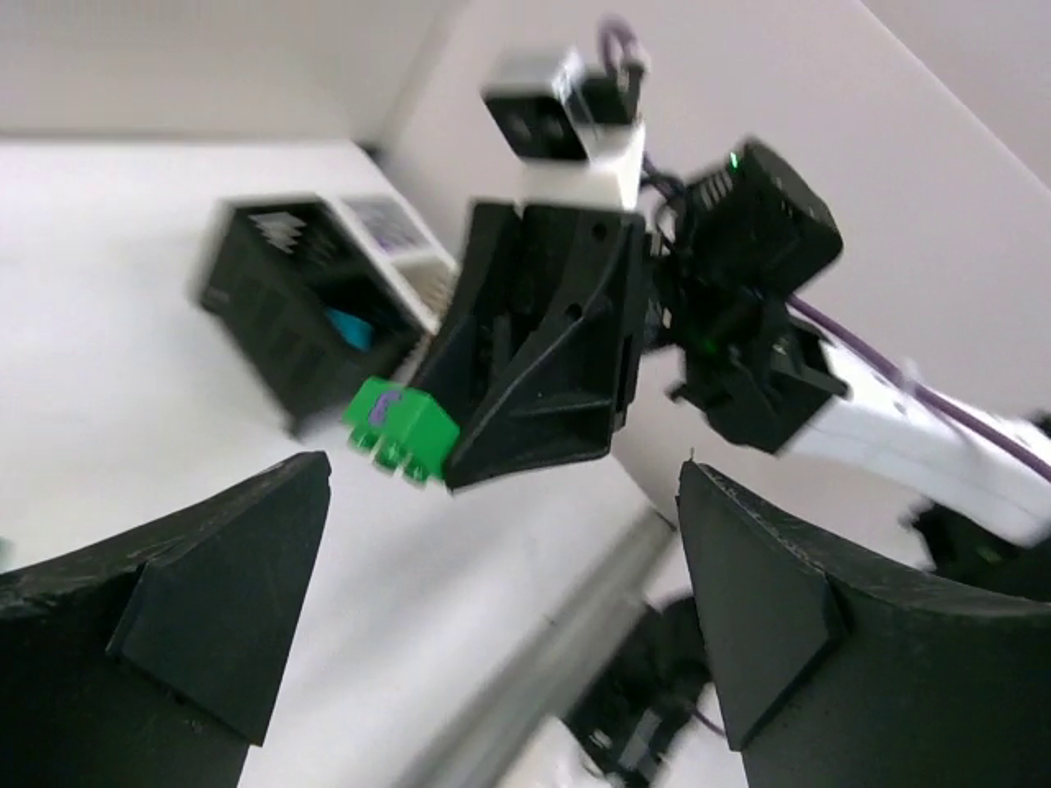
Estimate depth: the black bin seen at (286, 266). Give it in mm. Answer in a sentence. The range from the camera to the black bin seen at (286, 266) is 563 millimeters.
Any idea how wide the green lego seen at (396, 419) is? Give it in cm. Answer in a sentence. The physical width of the green lego seen at (396, 419) comes out to 3.9 centimeters.
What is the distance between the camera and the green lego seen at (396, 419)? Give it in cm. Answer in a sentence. The depth of the green lego seen at (396, 419) is 21.8 centimeters.
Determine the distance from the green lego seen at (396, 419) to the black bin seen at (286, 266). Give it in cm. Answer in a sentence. The segment joining the green lego seen at (396, 419) and the black bin seen at (286, 266) has a length of 40.2 centimeters.
